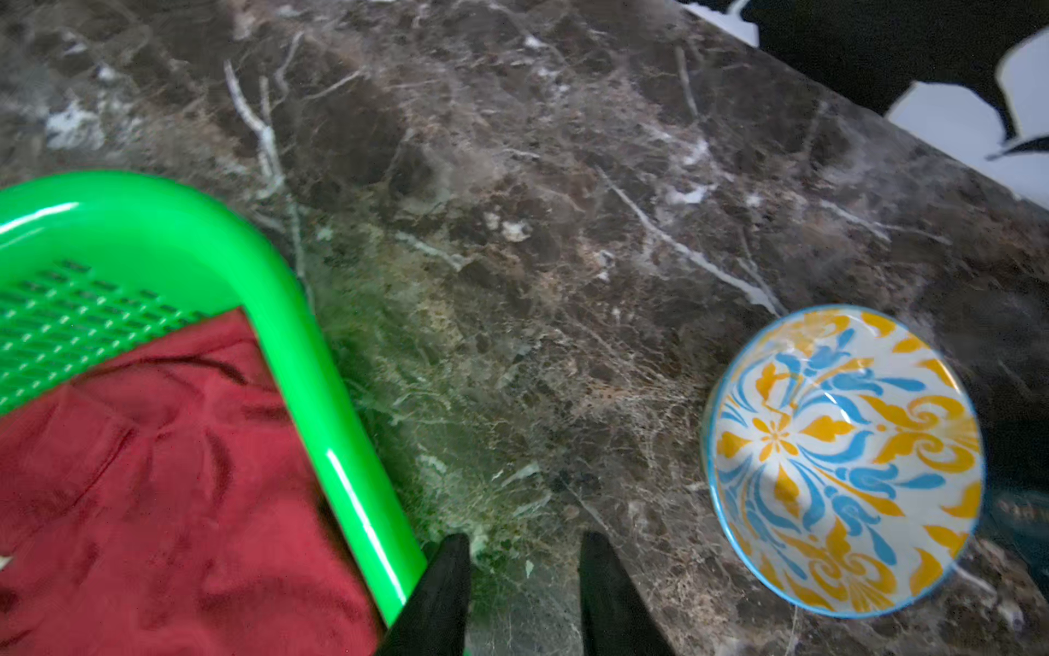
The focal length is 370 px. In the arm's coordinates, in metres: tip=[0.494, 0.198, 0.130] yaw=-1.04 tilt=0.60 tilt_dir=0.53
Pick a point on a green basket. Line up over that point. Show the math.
Green basket: at (129, 258)
Spot straight below the gripper: (520, 461)
Gap right in the image ≈ -0.154 m
Gap up in the image ≈ 0.083 m
Image right, in the arm's axes = (cos(yaw), sin(yaw)) = (cos(-1.04), sin(-1.04)) = (0.506, -0.862)
Image up, in the arm's axes = (-sin(yaw), cos(yaw)) = (0.862, 0.506)
Move = gap right * image right + gap up * image up = -0.154 * (0.506, -0.862) + 0.083 * (0.862, 0.506) = (-0.006, 0.175) m
Goal = tip + move = (0.494, 0.198) + (-0.006, 0.175) = (0.488, 0.373) m
Length of the move = sqrt((-0.006)^2 + 0.175^2) = 0.175 m
Lined up before the move (within 0.02 m)? 0.175 >= 0.02, so no
